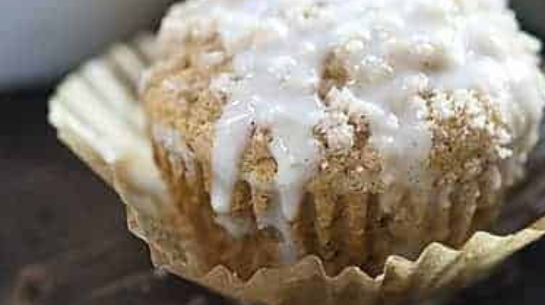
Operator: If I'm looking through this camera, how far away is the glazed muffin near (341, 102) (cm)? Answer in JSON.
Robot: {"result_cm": 36.5}
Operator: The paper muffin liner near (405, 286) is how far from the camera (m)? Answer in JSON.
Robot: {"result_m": 0.372}
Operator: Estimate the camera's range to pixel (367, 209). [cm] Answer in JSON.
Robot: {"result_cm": 36.5}
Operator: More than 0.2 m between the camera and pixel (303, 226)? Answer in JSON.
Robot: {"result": true}
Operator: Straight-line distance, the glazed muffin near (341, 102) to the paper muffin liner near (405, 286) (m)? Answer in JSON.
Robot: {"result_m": 0.035}
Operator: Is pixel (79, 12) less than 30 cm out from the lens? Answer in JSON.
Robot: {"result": false}
